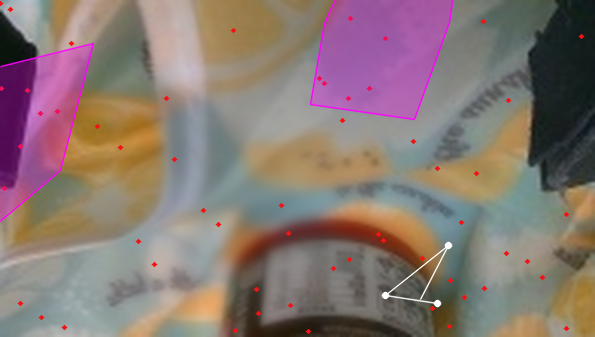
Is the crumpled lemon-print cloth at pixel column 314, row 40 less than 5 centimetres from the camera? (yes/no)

no

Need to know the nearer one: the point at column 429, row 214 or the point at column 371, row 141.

The point at column 429, row 214 and the point at column 371, row 141 differ in depth, and the closer of them is the point at column 371, row 141.

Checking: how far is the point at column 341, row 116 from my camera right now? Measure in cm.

In this image, the depth of the point at column 341, row 116 is roughly 11.0 centimetres.

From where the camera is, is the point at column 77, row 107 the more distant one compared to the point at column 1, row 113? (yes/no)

yes

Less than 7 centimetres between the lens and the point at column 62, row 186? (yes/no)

no

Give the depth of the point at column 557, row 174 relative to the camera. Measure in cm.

The estimated depth of the point at column 557, row 174 from the camera is 8.5 centimetres.

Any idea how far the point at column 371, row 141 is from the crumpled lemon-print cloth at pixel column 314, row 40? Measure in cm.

Straight-line distance, the point at column 371, row 141 to the crumpled lemon-print cloth at pixel column 314, row 40: 2.2 centimetres.

